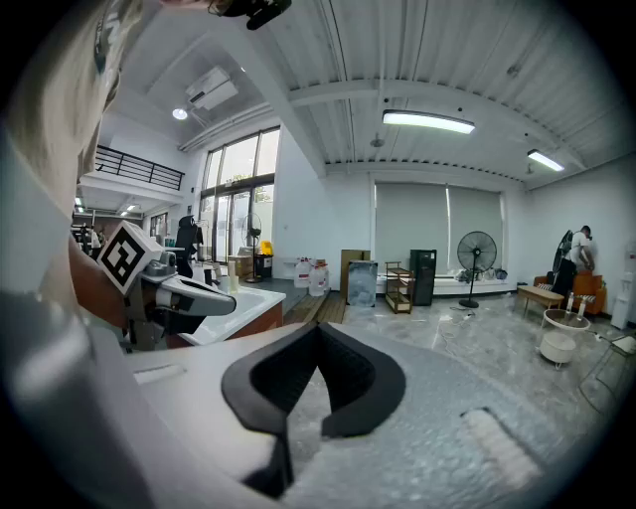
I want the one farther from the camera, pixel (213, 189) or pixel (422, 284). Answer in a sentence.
Between pixel (213, 189) and pixel (422, 284), the more distant from the lens is pixel (213, 189).
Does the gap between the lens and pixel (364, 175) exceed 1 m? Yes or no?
Yes.
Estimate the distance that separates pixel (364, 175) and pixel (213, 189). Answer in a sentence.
Pixel (364, 175) and pixel (213, 189) sit about 4.63 m from each other.
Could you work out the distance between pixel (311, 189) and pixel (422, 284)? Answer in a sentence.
Pixel (422, 284) lies at a distance from pixel (311, 189) of about 2.93 m.
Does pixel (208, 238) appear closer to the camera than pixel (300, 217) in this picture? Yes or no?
No.
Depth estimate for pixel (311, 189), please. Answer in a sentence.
The distance from the camera to pixel (311, 189) is 3.19 m.
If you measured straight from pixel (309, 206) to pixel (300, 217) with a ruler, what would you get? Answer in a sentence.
Pixel (309, 206) and pixel (300, 217) sit about 0.31 m from each other.
